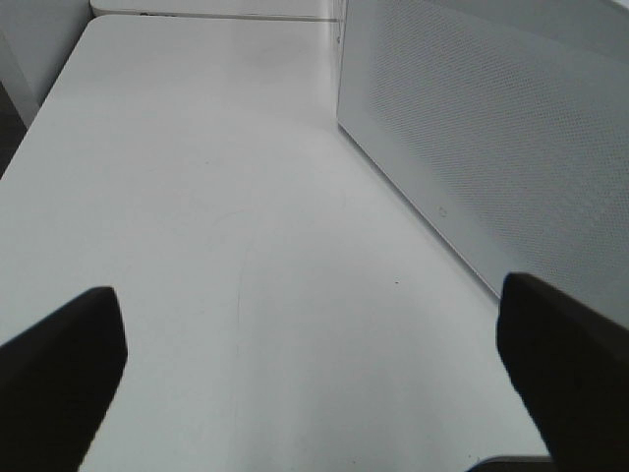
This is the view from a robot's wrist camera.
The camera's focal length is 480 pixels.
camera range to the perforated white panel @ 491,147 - 34.8 centimeters
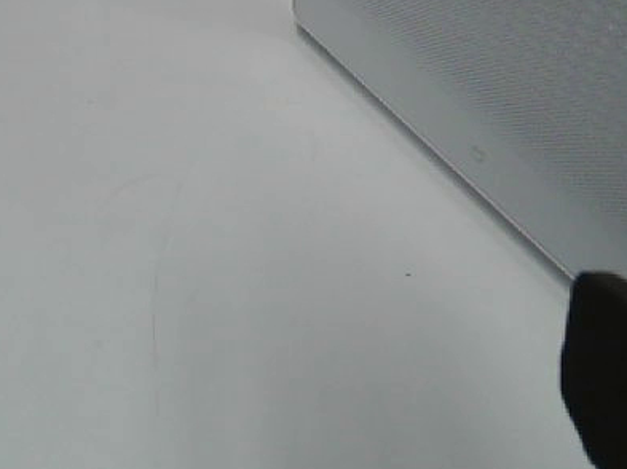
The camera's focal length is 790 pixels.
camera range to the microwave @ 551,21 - 34.5 centimeters
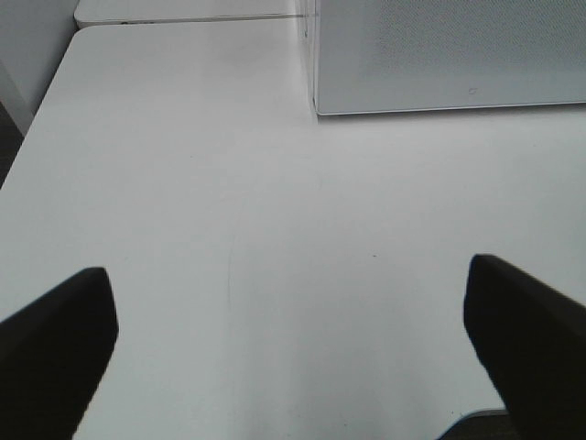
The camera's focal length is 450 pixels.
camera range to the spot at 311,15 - 46.4 centimeters
